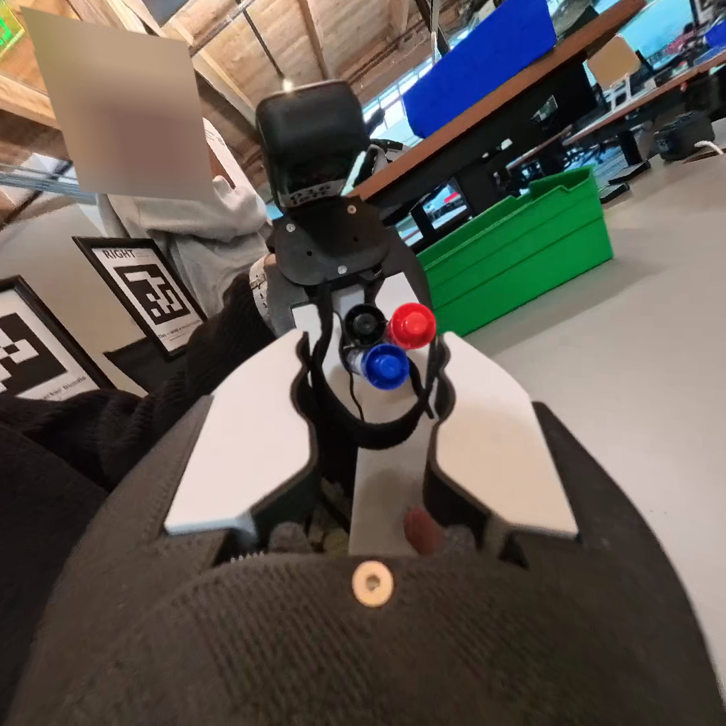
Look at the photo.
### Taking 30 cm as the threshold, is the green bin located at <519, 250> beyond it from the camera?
yes

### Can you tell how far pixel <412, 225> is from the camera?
380.3 cm

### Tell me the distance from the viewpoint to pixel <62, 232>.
347.3 cm

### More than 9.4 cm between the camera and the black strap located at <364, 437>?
yes

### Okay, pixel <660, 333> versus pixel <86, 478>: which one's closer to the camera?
pixel <660, 333>

